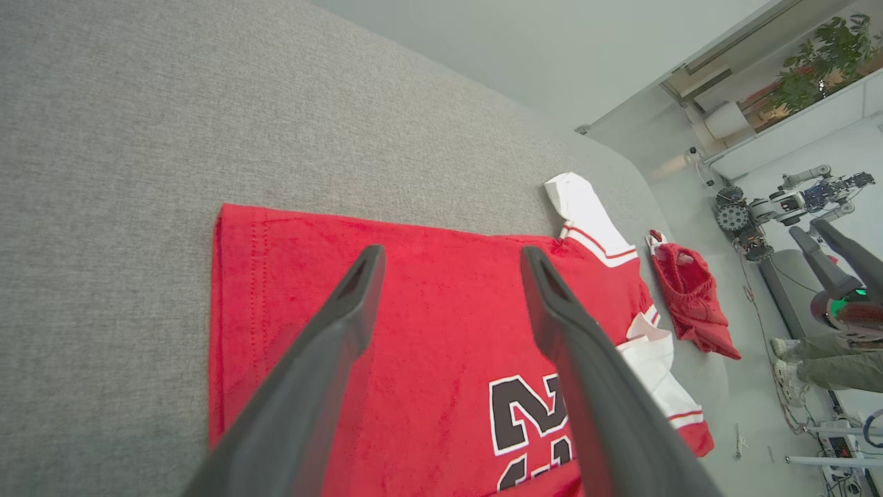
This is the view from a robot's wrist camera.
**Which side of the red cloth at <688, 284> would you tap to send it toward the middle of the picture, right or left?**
right

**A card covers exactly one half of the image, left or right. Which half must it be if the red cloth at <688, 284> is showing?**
left

